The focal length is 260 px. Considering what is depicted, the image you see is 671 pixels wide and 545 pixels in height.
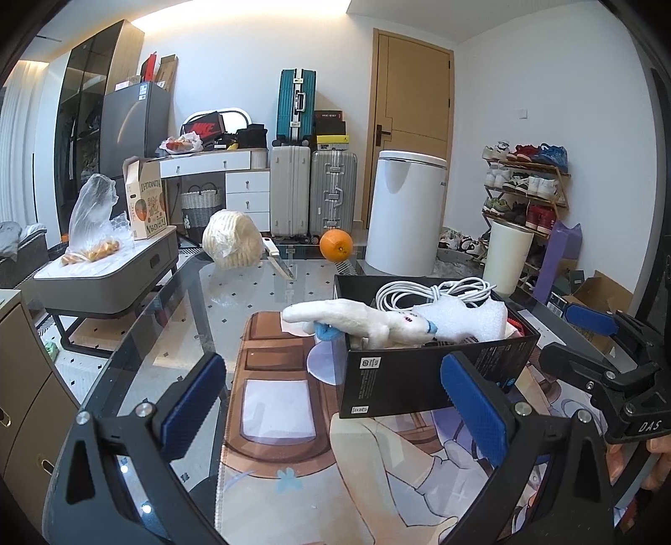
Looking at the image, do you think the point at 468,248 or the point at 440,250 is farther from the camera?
the point at 468,248

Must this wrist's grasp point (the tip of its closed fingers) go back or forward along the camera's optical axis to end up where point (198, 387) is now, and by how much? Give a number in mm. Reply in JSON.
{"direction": "back", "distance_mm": 52}

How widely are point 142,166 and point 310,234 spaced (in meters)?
1.393

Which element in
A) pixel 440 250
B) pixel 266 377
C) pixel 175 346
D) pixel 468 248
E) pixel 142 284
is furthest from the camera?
pixel 468 248

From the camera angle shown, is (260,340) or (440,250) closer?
(260,340)

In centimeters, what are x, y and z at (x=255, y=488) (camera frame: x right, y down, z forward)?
(-5.2, 13.7, 12.1)

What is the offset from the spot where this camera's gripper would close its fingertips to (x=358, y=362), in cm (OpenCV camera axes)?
(1.6, 1.8, 2.7)

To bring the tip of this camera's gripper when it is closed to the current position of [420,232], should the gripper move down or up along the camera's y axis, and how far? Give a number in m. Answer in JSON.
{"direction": "up", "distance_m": 0.117}

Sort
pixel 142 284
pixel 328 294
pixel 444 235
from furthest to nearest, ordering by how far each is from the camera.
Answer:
1. pixel 444 235
2. pixel 142 284
3. pixel 328 294

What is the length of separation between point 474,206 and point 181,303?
246.5cm

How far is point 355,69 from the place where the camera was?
5.973ft

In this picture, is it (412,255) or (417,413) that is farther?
(412,255)

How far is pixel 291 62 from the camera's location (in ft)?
5.588

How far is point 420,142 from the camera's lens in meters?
2.252

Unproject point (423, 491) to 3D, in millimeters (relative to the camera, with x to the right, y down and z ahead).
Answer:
(60, 145, 123)

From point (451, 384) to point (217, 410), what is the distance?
0.180 meters

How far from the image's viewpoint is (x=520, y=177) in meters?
1.318

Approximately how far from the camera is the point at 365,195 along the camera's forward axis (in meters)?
2.426

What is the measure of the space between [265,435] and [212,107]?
253.4 centimetres

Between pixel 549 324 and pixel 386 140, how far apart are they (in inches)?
92.73

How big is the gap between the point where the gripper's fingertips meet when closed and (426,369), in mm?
81

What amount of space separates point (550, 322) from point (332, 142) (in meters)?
1.898

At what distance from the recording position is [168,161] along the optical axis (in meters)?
1.531

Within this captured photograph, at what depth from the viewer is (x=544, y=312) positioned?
358mm

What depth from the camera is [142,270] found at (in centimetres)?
76.5

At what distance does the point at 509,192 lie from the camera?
140.6 cm

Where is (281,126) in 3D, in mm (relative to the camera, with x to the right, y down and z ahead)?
(-394, -1118, 1637)
